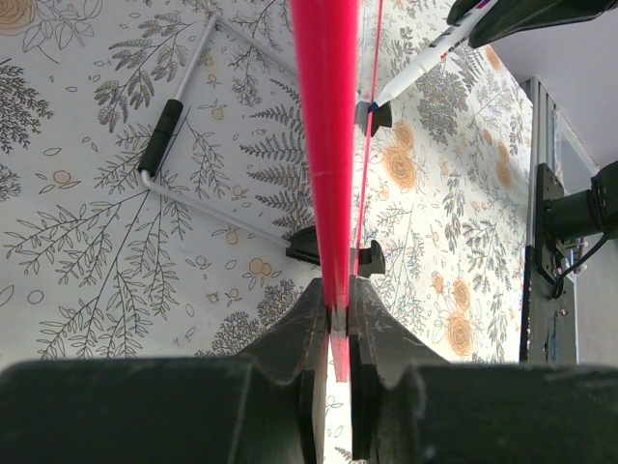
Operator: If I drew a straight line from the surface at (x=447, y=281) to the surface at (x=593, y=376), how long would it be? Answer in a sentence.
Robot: The surface at (x=447, y=281) and the surface at (x=593, y=376) are 38.6 cm apart.
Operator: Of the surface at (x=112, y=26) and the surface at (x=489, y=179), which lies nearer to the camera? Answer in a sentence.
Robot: Of the surface at (x=112, y=26) and the surface at (x=489, y=179), the one in front from the camera's view is the surface at (x=112, y=26).
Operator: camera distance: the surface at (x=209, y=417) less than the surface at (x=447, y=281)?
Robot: Yes
